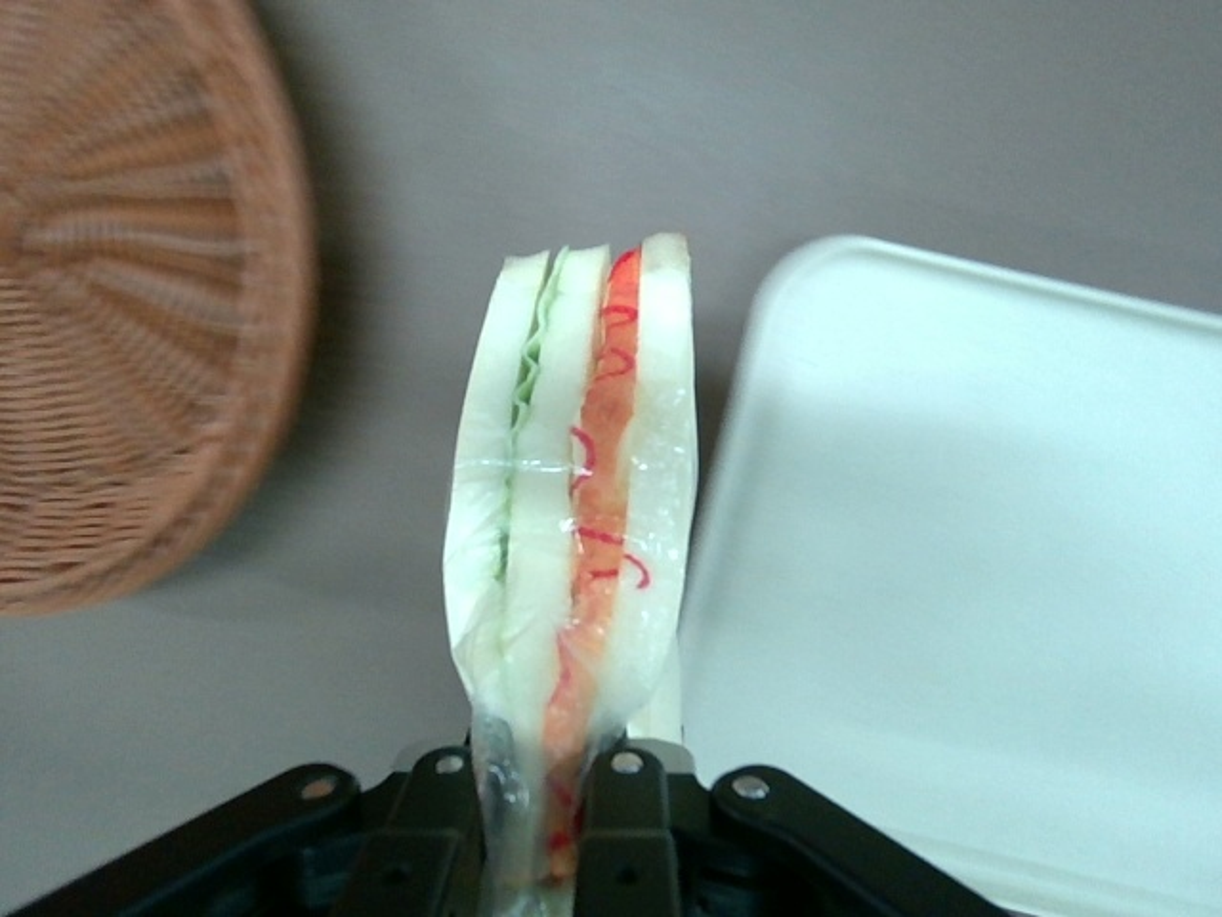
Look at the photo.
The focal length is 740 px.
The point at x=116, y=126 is 1.5 cm above the tabletop.
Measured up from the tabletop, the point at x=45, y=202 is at 1.5 cm.
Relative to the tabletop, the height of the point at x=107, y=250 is 1.5 cm.
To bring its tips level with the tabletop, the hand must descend 15.1 cm.
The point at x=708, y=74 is 0.0 cm above the tabletop.
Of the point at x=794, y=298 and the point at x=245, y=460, the point at x=794, y=298 is lower.
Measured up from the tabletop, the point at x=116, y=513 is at 2.8 cm.
